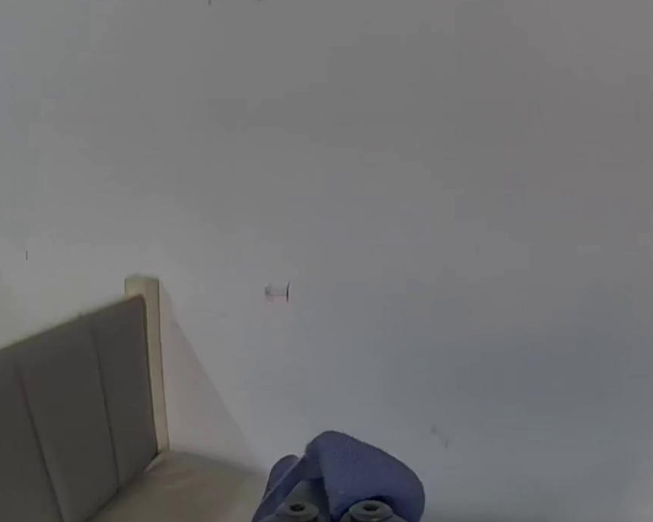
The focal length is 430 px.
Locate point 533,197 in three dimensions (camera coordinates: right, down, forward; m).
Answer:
(0.323, -0.104, 0.626)

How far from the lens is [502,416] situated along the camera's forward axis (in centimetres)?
69.4

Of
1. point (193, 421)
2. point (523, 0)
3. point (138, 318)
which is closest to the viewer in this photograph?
point (523, 0)

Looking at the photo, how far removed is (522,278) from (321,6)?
0.571m

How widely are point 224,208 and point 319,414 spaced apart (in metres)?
0.429

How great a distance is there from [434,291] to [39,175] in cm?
95.8

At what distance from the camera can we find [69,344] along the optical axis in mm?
607

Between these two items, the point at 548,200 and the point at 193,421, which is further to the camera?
the point at 193,421

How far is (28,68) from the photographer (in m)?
0.883

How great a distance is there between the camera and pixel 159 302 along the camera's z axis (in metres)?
0.854

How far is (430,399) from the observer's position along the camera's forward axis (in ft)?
2.384

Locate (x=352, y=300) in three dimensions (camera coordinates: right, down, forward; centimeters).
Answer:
(4.5, 6.7, 73.9)

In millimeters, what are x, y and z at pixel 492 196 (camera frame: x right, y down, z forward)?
(260, -104, 646)

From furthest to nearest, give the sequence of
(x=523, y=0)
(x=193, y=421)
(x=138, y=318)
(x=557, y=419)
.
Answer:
(x=193, y=421)
(x=138, y=318)
(x=557, y=419)
(x=523, y=0)

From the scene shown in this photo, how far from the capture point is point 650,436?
0.612 m

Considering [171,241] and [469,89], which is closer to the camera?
[469,89]

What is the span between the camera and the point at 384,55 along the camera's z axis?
65.6cm

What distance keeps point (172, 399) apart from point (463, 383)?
61.9 cm

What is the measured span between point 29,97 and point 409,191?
0.967 m

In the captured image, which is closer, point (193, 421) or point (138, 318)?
point (138, 318)

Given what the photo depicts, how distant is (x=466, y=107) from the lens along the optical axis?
63.4 centimetres

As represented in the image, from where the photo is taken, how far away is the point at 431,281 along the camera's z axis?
696mm

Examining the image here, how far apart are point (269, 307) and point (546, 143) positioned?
557 mm
